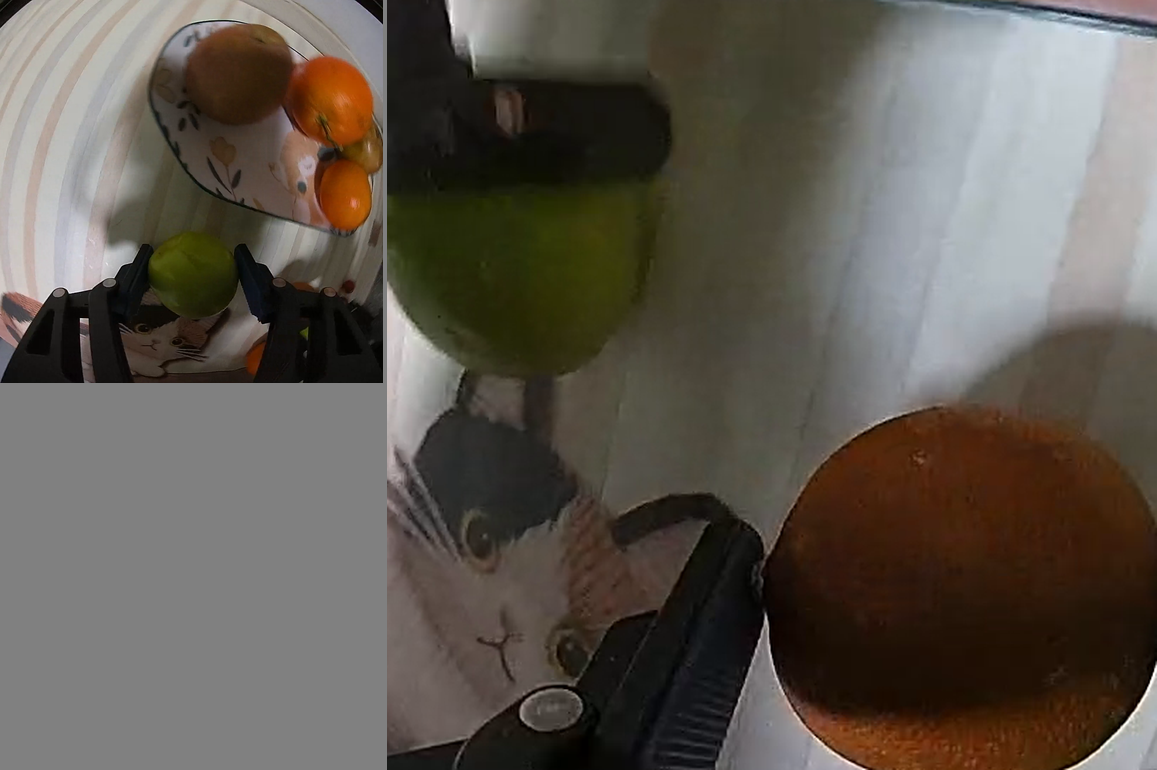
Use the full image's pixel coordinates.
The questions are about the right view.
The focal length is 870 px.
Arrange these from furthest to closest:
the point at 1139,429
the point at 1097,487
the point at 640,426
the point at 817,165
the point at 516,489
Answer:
the point at 516,489
the point at 640,426
the point at 817,165
the point at 1139,429
the point at 1097,487

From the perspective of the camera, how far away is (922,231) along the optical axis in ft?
0.482

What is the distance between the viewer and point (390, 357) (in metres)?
0.230

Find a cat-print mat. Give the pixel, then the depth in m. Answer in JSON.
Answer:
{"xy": [454, 571], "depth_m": 0.220}

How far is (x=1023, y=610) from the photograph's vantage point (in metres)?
0.095

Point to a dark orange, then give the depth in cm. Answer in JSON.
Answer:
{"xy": [967, 596], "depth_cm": 9.7}

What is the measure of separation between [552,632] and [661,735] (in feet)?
0.432

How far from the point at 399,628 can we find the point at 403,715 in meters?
0.031

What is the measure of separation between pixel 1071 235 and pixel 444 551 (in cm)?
17.6

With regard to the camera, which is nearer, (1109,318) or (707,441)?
(1109,318)

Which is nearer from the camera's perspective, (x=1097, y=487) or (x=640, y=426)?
(x=1097, y=487)

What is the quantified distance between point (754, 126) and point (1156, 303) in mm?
82

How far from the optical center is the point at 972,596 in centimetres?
9.7

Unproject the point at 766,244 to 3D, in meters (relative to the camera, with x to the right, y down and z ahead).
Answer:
(-0.001, -0.026, 0.163)

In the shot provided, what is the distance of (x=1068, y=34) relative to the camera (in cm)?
13.1

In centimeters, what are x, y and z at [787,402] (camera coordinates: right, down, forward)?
(0.3, 0.3, 16.3)

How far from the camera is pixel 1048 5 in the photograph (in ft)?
0.347

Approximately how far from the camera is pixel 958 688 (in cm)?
9.8

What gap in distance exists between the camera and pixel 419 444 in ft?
0.736
